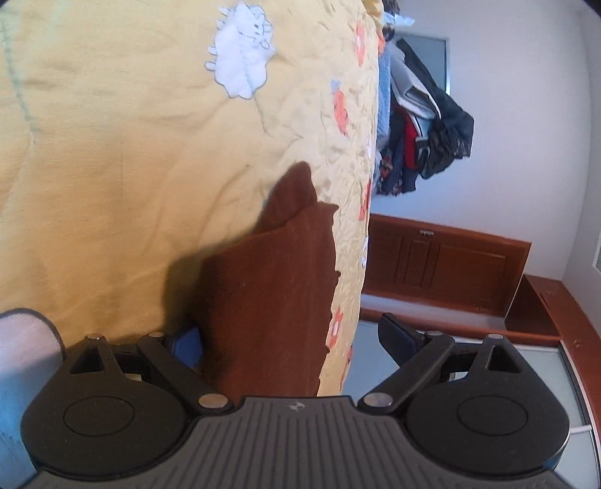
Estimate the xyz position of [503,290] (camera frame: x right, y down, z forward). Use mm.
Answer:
(1983, 386, 2172)

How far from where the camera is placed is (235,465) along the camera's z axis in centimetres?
4.0

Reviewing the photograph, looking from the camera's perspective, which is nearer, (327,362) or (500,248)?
(327,362)

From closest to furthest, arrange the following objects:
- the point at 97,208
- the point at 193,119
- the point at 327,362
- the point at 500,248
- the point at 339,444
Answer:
the point at 339,444, the point at 97,208, the point at 193,119, the point at 327,362, the point at 500,248

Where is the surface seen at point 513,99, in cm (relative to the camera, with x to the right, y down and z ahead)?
(175.6, -123.7, 153.0)

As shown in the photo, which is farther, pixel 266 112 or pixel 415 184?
pixel 415 184

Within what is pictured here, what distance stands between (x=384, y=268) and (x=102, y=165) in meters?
2.600

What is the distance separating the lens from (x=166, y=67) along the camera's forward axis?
8.7 cm

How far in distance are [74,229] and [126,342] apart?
54 millimetres

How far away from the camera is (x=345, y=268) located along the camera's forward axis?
57.5 centimetres

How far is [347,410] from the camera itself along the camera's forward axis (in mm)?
57

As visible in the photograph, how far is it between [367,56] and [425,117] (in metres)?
1.417

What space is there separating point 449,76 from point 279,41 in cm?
230.9

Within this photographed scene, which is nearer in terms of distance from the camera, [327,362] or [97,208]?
[97,208]

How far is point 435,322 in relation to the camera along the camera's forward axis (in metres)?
1.595

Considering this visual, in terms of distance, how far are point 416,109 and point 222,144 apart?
1.813 metres

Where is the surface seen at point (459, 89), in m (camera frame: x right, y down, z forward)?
(1.287, -1.285, 1.695)

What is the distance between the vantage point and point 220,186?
145mm

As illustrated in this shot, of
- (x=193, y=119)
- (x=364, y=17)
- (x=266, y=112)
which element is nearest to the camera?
(x=193, y=119)

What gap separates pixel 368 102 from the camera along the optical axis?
52.0 centimetres

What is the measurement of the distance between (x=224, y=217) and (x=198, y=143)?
4.8 centimetres

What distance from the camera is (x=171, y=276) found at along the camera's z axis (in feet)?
0.400

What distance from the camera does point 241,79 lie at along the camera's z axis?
0.137m
